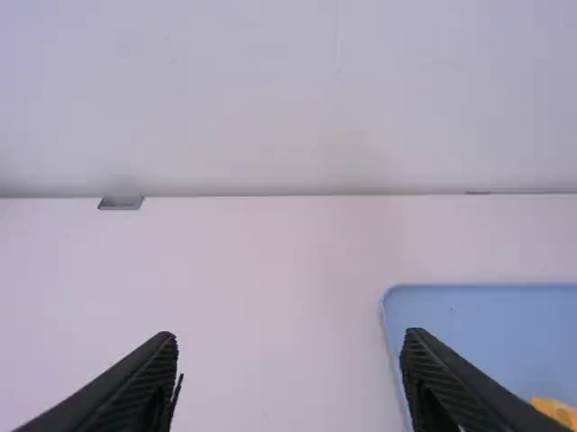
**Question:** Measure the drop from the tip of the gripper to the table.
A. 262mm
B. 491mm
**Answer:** A

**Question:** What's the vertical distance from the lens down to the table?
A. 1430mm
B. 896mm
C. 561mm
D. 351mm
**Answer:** D

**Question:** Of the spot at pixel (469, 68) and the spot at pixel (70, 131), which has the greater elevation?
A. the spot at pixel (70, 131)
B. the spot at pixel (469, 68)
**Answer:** B

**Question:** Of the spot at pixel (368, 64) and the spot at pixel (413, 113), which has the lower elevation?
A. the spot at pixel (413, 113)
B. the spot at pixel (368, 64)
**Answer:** A

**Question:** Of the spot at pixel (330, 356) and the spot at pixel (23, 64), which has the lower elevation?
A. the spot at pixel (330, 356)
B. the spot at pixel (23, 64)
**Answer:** A

